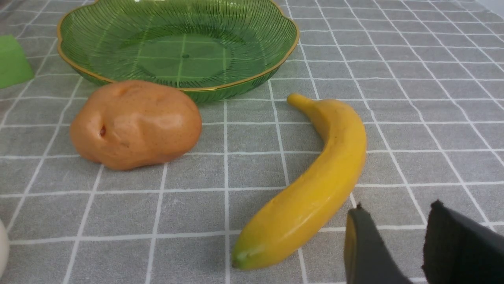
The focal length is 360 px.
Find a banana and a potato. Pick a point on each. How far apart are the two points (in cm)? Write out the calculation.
Banana: at (315, 189), depth ≈ 22.6 cm
Potato: at (136, 124), depth ≈ 24.6 cm
Gap across the image ≈ 12.7 cm
Depth gap = 24.6 - 22.6 = 2.0 cm
Straight-line distance = √(gap across the image² + depth gap²) = √(12.7² + 2.0²) = 12.9 cm
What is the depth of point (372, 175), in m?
0.295
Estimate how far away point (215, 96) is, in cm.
33.9
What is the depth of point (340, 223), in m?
0.258
